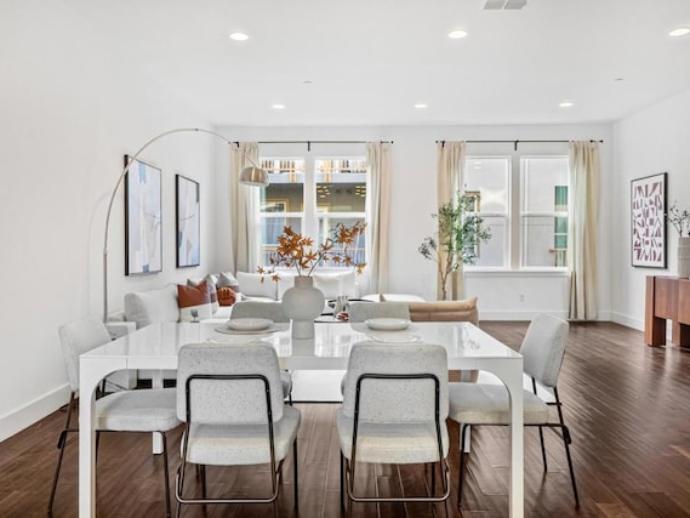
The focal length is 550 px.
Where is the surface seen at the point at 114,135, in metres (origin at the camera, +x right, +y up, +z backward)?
(-1.99, 1.07, -4.69)

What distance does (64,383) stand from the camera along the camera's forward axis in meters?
3.97

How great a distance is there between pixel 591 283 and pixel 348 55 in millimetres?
5100

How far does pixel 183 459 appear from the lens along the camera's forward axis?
202 cm

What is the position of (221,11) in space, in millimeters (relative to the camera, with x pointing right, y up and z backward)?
(-919, 1838, -4052)

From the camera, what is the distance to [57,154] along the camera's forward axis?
12.4 feet

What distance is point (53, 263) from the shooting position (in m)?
3.76

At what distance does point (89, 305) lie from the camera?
13.9 ft

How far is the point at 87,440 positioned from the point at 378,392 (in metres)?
1.22

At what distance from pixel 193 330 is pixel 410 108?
5043 mm

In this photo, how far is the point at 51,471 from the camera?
2801 mm

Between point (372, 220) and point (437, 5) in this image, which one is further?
point (372, 220)

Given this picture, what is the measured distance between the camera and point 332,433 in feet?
11.2

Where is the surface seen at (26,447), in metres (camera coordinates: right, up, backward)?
(-1.84, -1.09, -3.13)

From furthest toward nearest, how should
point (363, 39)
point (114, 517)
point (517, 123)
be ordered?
point (517, 123)
point (363, 39)
point (114, 517)

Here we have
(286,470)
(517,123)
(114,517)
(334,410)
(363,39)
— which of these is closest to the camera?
(114,517)

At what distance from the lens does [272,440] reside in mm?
1983

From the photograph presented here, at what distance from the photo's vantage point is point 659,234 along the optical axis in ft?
22.4

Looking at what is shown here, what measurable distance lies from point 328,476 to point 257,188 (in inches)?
230

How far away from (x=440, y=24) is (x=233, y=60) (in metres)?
1.96

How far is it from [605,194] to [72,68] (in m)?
7.12

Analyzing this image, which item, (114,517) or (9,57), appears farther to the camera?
(9,57)

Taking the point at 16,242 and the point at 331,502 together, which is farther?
the point at 16,242
